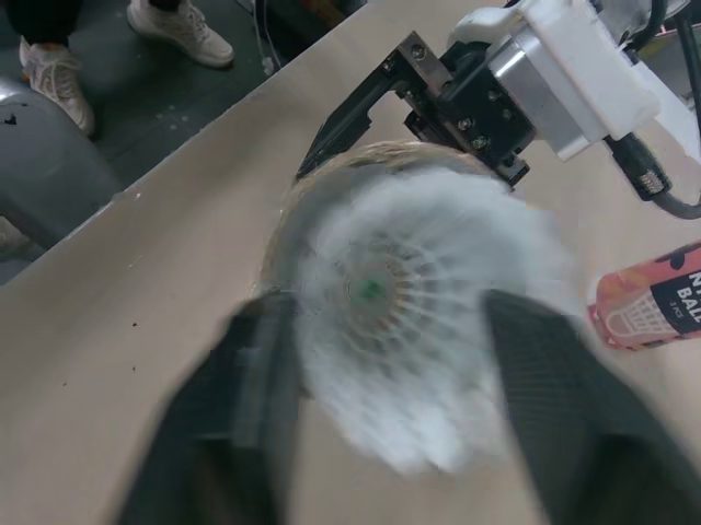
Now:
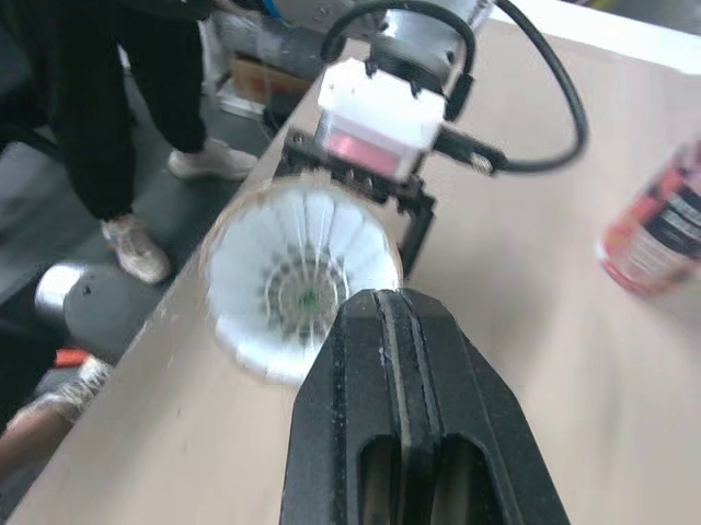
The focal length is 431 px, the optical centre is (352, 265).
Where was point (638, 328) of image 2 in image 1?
hidden
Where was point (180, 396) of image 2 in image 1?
[137, 307]
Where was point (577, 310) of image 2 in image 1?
hidden
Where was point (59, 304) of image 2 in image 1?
out of view
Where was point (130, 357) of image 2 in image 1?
[82, 236]
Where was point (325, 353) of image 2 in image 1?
on the gripper
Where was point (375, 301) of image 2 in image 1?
on the gripper
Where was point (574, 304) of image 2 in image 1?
hidden
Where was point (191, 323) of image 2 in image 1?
[171, 220]
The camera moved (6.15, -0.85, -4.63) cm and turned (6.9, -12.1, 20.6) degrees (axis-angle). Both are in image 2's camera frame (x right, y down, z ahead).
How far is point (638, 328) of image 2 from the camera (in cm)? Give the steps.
Match in image 1: hidden, so can't triangulate
Depth by eye ≈ 30.3 cm
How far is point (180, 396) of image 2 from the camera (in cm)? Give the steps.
Match in image 1: (137, 307)
Lens distortion: small
Without the rotation = (137, 307) rotated by (-6.9, 12.1, -20.6) degrees = (271, 409)
Parallax in x = 271 - 180 = 91 px
Pixels from centre = 271 - 352 = -81 px
Depth = (focal length · move right - pixels from centre · move ahead) / parallax = (431 · 6.15 - (-81) · (-4.63)) / 91 = (2650.65 - 375.03) / 91 = 2275.62 / 91 = 25.0 cm
